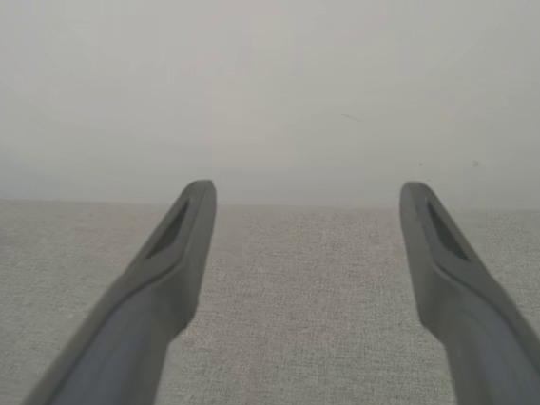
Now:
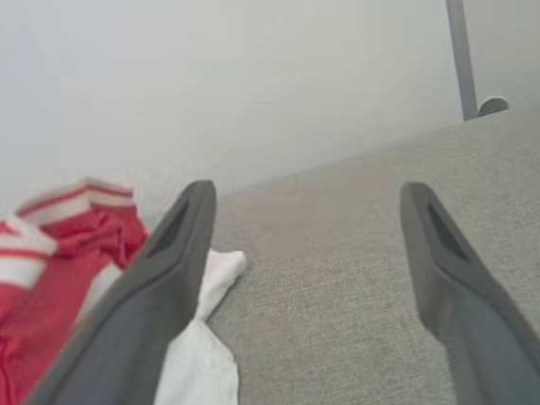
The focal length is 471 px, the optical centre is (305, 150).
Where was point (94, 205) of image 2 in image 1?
hidden
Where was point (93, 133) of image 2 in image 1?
[182, 103]
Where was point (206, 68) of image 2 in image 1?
[313, 73]
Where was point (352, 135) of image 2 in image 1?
[437, 179]
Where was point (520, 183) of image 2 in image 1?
out of view
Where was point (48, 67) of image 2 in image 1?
[159, 28]
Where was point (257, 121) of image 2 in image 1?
[345, 137]
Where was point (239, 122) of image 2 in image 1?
[327, 133]
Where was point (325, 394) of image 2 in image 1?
out of view
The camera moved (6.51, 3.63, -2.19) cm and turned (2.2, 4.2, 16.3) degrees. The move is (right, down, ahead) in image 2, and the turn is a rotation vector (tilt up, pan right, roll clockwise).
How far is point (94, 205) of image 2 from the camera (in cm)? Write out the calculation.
In image 1: hidden, so can't triangulate
Depth: about 28.3 cm
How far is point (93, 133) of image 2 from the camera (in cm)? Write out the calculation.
In image 1: (182, 103)
Lens distortion: small
Corrected for the turn = (182, 103) rotated by (-2.2, -4.2, -16.3) degrees = (139, 162)
Parallax in x = 139 - 93 = 46 px
Pixels from centre = 139 - 305 = -166 px
Depth = (focal length * move right - pixels from centre * move ahead) / parallax = (471 * 6.51 - (-166) * (-2.19)) / 46 = (3066.21 - 363.54) / 46 = 2702.67 / 46 = 58.8 cm
